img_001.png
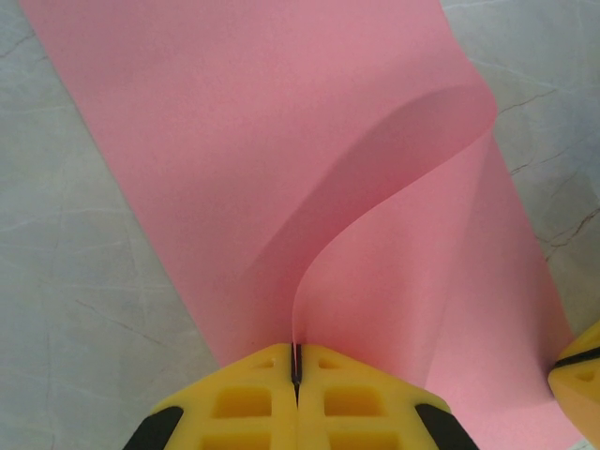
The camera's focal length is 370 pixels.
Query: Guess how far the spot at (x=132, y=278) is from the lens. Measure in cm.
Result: Close to 8.7 cm.
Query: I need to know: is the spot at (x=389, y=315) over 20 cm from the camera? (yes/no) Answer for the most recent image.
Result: No.
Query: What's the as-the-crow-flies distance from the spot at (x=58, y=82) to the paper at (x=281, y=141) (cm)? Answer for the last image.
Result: I get 5.2 cm.
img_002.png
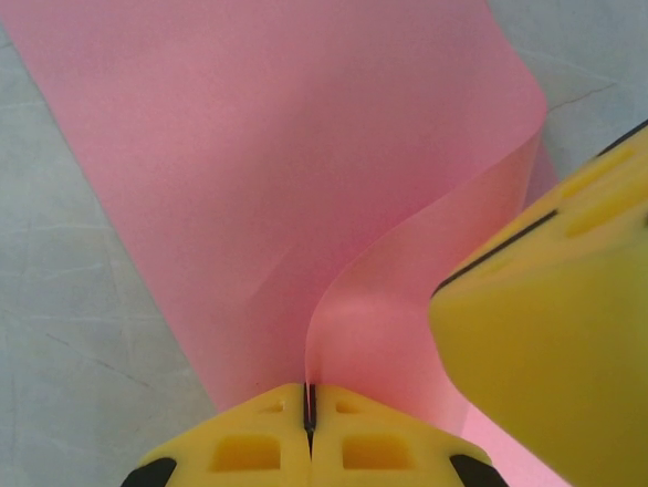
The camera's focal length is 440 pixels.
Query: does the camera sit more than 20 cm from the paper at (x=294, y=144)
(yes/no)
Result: No.
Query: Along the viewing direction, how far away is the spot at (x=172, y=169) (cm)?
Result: Roughly 8.6 cm from the viewpoint.
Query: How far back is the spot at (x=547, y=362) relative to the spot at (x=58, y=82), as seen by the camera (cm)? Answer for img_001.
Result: The gap is 2.7 cm.
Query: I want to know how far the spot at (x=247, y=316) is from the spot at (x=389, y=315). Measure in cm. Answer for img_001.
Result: roughly 3.8 cm
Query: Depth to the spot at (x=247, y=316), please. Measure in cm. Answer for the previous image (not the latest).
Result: Close to 9.2 cm.
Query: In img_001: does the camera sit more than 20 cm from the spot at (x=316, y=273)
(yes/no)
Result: No.
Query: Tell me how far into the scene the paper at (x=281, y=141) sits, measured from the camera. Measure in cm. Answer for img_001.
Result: 9.1 cm, roughly.
